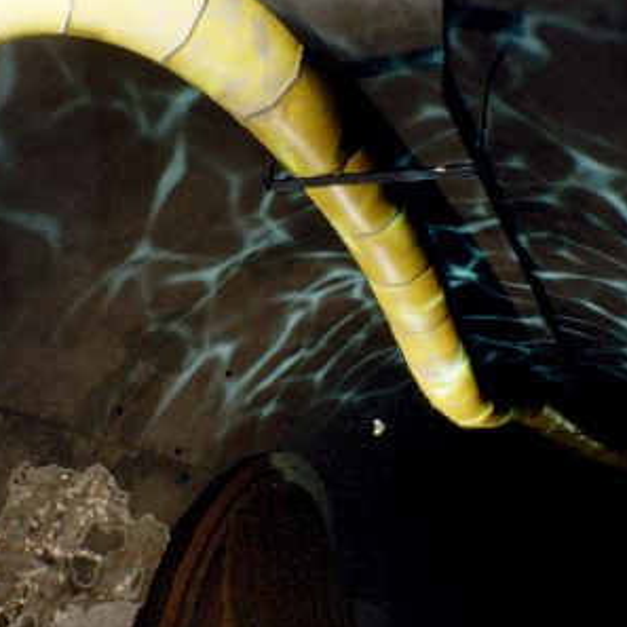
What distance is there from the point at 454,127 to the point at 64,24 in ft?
5.86

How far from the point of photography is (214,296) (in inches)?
186

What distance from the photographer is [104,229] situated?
3800 mm

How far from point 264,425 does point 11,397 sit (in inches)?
104

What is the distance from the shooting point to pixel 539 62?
2603mm

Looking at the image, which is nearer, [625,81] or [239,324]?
[625,81]

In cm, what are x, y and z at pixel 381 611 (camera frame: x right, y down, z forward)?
(86, 383, 932)

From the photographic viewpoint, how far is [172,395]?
5095 mm

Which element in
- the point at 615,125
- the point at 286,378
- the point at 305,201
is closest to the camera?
the point at 615,125

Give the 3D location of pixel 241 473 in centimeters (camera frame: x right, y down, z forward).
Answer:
(-64, 136, 601)

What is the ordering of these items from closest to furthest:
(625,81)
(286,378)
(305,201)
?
(625,81)
(305,201)
(286,378)

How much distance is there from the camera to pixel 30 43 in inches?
114

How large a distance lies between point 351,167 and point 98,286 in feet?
6.10

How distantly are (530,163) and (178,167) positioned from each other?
73.5 inches

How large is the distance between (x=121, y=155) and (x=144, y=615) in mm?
3507

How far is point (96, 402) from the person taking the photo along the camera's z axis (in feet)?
14.9

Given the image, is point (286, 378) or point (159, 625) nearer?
point (159, 625)

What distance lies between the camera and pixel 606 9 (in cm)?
220

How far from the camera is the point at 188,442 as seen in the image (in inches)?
215

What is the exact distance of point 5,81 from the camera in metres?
3.03

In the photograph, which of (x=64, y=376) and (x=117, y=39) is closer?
(x=117, y=39)

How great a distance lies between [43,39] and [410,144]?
179cm

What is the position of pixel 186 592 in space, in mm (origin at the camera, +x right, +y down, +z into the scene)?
(-972, 2078, 5330)
